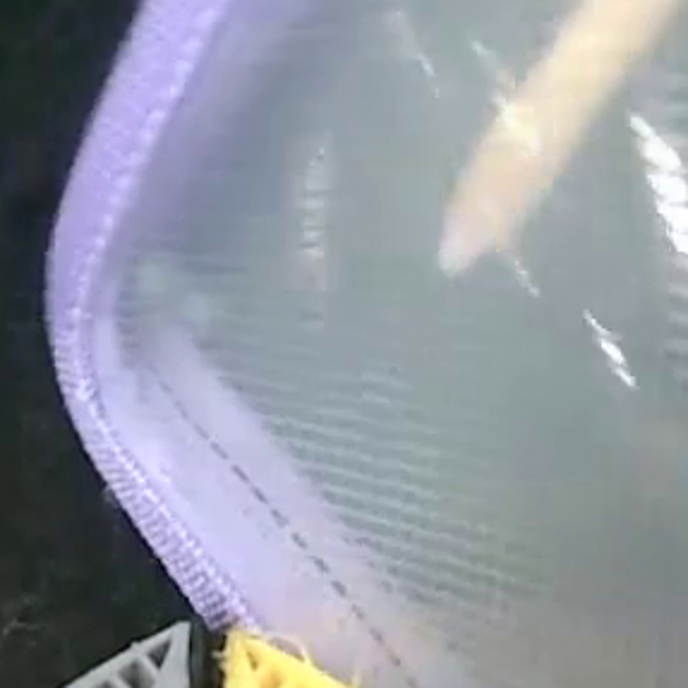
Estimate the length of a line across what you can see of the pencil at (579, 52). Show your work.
True size ≈ 1.1 cm
Edge pixels: (554, 35), (622, 83)
Size in the image = √((622 − 554)² + (83 − 35)²) = 83 px
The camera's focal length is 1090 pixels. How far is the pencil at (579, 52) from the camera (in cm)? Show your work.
Depth = focal length × true size ÷ size in the image = 1090 × 1.1 ÷ 83 = 14.4 cm
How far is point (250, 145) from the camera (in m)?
0.146
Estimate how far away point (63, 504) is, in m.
0.136
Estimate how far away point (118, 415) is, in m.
0.140
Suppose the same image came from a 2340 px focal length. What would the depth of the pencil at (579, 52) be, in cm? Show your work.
Depth = focal length × true size ÷ size in the image = 2340 × 1.1 ÷ 83 = 31.0 cm
